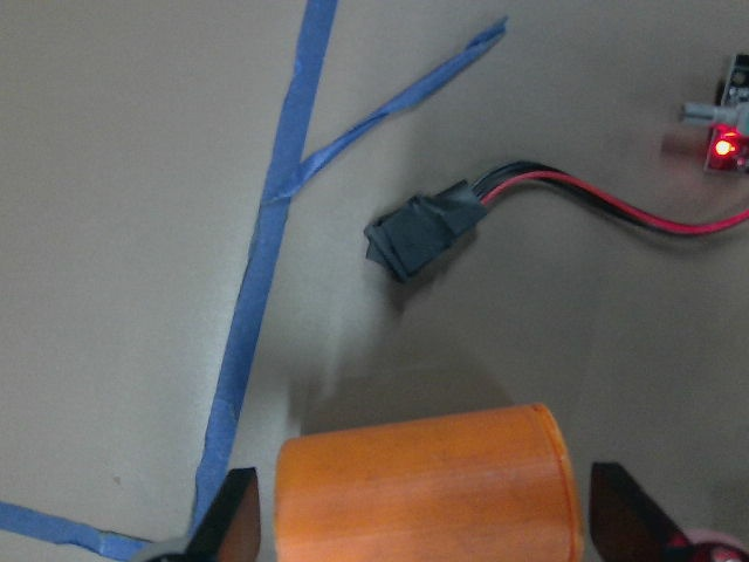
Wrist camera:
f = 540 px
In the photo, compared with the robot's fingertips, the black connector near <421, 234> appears higher.
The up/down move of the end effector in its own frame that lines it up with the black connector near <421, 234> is 71 mm up.
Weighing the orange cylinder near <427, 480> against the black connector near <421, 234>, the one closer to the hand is the orange cylinder.
